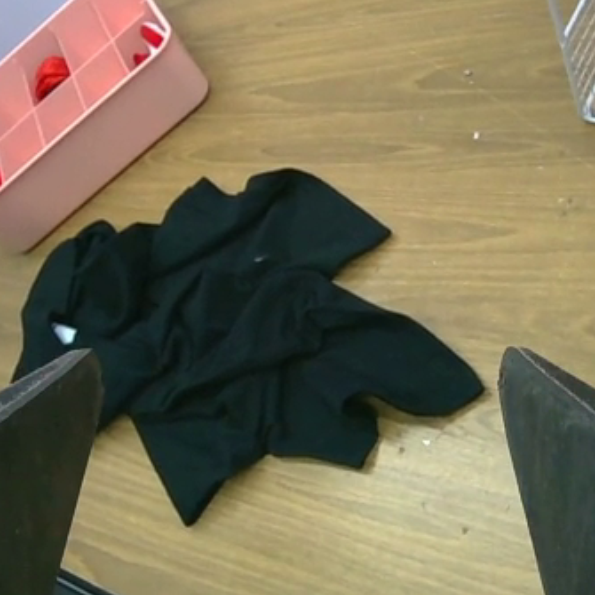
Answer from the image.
### Is the tool tip left of the crumpled black garment @ [231, 318]? Reply YES or NO.
NO

### Advance the TCP 40 cm along its approach direction: would it remain short of the crumpled black garment @ [231, 318]? Reply YES or NO.
NO

